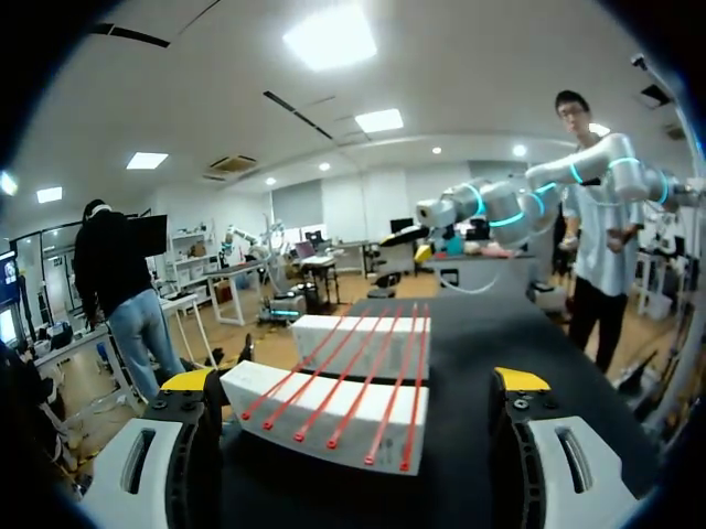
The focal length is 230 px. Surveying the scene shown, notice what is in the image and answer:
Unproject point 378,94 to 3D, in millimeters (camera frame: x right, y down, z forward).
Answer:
(236, -2057, 2111)

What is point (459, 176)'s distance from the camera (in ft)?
15.098

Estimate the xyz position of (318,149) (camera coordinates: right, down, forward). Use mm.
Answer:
(-714, -2198, 3714)

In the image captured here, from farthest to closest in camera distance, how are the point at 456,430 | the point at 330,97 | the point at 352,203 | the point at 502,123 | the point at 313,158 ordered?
the point at 352,203 → the point at 313,158 → the point at 502,123 → the point at 330,97 → the point at 456,430

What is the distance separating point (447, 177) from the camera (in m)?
4.697

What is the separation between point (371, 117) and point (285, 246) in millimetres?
2228

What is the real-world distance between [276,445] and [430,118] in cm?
371.0

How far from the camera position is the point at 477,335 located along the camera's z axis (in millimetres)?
547

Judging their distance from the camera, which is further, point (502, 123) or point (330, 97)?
point (502, 123)

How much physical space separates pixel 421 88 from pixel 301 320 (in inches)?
108.53

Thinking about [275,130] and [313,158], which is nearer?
[275,130]

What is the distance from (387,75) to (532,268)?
2.498m

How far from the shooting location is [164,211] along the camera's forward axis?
3.296 meters

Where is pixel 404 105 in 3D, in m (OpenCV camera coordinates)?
(0.585, -2.138, 2.384)

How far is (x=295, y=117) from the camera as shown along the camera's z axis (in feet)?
7.982

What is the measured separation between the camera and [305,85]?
1763 mm

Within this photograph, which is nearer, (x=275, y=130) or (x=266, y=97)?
(x=266, y=97)

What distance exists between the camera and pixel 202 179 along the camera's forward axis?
12.074 feet

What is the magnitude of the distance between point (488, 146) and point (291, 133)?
351.1 centimetres

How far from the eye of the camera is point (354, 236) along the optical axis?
561.0cm

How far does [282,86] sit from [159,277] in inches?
165.27

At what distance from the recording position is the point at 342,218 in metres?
5.630

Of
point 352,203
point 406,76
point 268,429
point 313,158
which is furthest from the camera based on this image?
point 352,203
